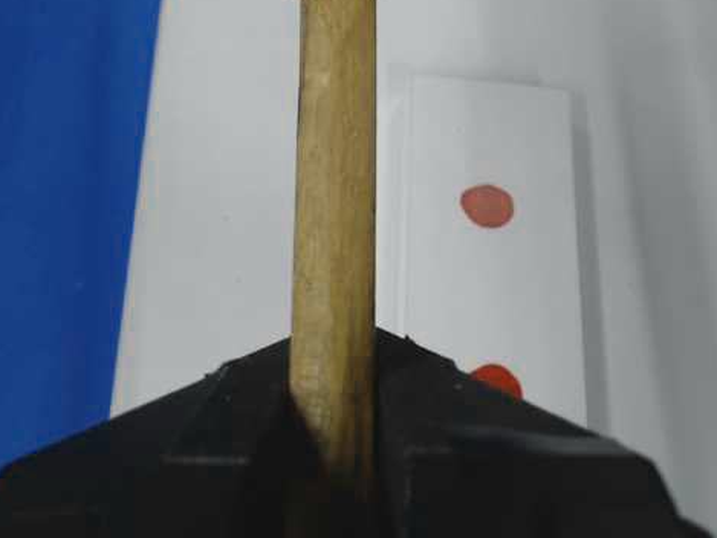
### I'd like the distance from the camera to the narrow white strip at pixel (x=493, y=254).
337 mm or so.

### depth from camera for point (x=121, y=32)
377 mm or so.

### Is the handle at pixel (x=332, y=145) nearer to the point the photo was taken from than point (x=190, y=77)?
yes

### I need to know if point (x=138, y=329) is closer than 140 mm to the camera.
no

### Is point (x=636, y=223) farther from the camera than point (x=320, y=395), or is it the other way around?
Looks like point (x=636, y=223).

